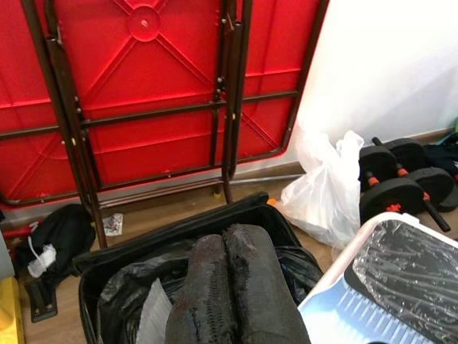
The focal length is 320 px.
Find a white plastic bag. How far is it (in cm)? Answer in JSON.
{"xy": [319, 202], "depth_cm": 99.4}
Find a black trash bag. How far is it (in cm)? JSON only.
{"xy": [66, 229], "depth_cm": 92.6}
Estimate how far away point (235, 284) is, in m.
0.072
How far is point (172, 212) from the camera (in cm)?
110.8
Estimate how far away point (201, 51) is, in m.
0.715
